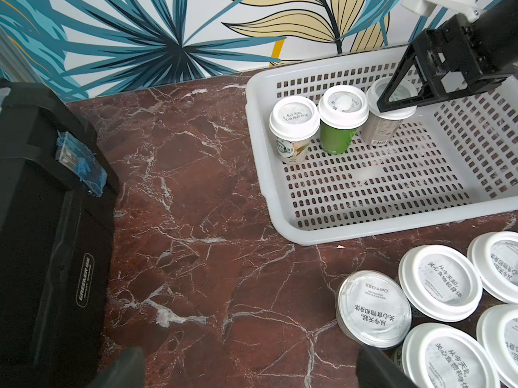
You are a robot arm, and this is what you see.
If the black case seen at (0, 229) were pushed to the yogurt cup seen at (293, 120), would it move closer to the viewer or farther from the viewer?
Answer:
Farther
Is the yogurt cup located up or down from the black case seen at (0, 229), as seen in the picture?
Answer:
Up
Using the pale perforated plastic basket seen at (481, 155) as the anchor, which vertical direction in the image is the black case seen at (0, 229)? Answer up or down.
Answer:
Down
